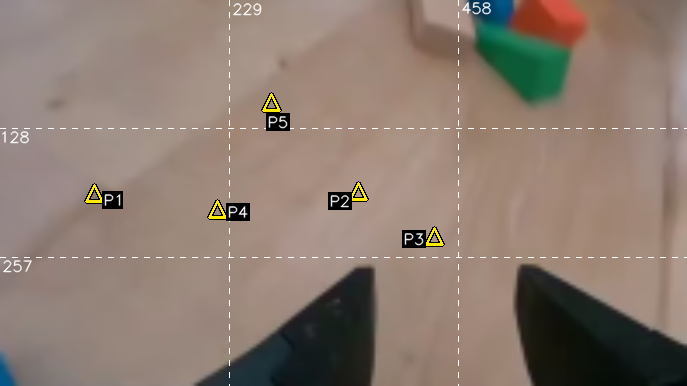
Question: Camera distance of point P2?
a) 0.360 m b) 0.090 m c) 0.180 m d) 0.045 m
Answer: c

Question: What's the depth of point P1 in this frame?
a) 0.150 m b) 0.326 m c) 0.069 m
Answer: a

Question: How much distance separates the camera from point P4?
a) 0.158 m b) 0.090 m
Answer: a

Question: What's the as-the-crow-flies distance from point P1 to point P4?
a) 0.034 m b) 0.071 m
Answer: a

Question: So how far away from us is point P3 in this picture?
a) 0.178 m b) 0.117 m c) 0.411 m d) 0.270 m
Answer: a

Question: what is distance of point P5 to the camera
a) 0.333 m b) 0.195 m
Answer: b

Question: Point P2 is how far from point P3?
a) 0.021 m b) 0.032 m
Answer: b

